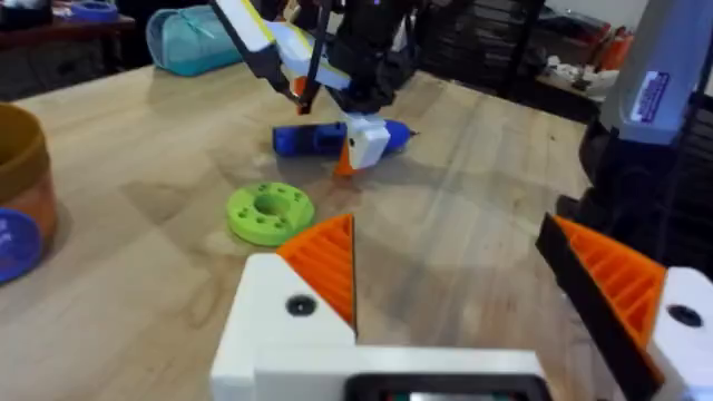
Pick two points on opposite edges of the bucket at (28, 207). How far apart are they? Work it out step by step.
Physical size ≈ 12.9 cm
Opposite edges: (28, 113), (28, 271)
Size in the image = 271 − 113 = 158 px
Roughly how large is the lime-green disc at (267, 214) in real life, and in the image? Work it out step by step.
Physical size ≈ 8.5 cm
Opposite edges: (227, 214), (313, 214)
Size in the image = 313 − 227 = 86 px
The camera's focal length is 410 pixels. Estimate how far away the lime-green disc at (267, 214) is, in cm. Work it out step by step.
Distance from the camera = focal length × physical size / size in the image = 410 × 8.5 / 86 = 40.5 cm
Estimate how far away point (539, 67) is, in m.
1.868
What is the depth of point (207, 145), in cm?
53.3
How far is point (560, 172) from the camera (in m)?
0.664
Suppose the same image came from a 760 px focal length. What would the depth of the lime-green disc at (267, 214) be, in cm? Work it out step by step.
Distance from the camera = focal length × physical size / size in the image = 760 × 8.5 / 86 = 75.1 cm
